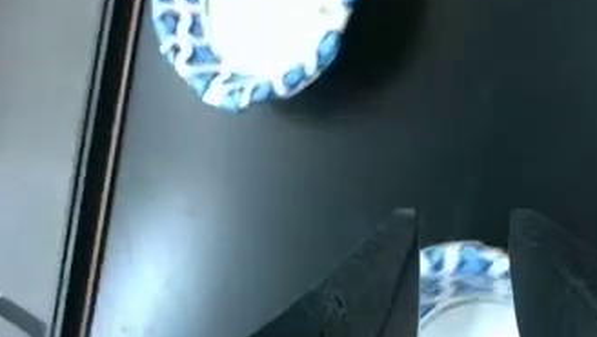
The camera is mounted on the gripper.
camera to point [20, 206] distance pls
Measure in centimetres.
235.8 centimetres from the camera.

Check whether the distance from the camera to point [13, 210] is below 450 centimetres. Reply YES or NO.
YES

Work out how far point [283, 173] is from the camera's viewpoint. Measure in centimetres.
About 42.8 centimetres from the camera.

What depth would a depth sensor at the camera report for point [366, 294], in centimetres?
7.2 centimetres.

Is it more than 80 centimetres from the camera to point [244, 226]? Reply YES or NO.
NO

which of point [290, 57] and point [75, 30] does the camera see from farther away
I'd go with point [75, 30].

